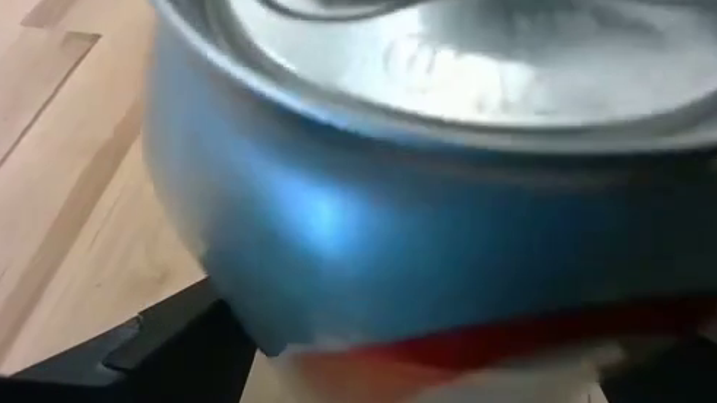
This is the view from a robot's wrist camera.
Q: Is the point at (136, 304) farther from the camera than the point at (695, 319), or is it the other way around?
A: the point at (136, 304)
B: the point at (695, 319)
A: A: the point at (136, 304)
Q: From where this photo was taken, how far away is the point at (161, 260)?
A: 0.156 m
B: 0.286 m
A: A: 0.156 m
Q: In terms of distance from the camera, does the point at (35, 346) exceed the point at (171, 394)?
A: Yes
B: No
A: A: Yes
Q: Along the viewing direction, how far away is the point at (34, 240)?
A: 0.316 m
B: 0.161 m
A: B: 0.161 m
Q: In this picture, how far from the camera is the point at (137, 221)?
A: 0.164 m
B: 0.244 m
A: A: 0.164 m
Q: How much is the distance from the point at (161, 260) to the point at (137, 221)?
A: 0.019 m.
Q: Say how far the point at (695, 319) is from the point at (171, 394).
A: 0.034 m
B: 0.080 m
C: 0.053 m
A: B: 0.080 m
